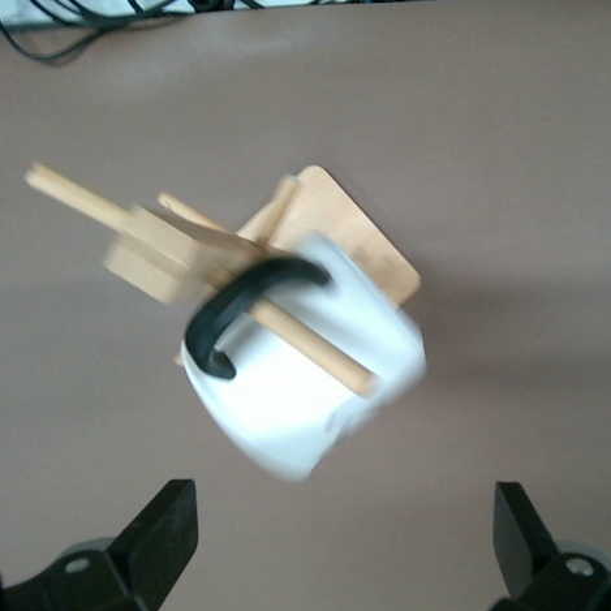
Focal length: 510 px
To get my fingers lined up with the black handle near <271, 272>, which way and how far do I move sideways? Left: 0.032 metres.
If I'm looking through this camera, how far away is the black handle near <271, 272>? About 0.198 metres.
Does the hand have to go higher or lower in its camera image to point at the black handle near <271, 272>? Up.
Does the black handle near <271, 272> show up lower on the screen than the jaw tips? No.
